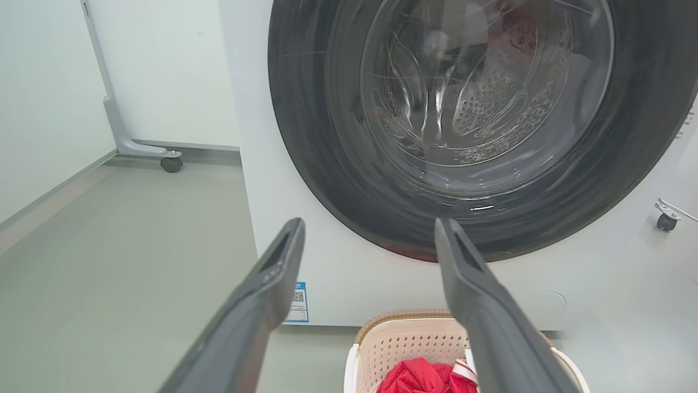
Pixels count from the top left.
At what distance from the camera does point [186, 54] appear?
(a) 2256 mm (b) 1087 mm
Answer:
(b)
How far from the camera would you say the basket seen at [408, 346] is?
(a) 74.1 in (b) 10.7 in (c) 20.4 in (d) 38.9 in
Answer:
(c)
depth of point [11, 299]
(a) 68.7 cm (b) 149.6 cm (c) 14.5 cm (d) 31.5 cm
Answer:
(a)
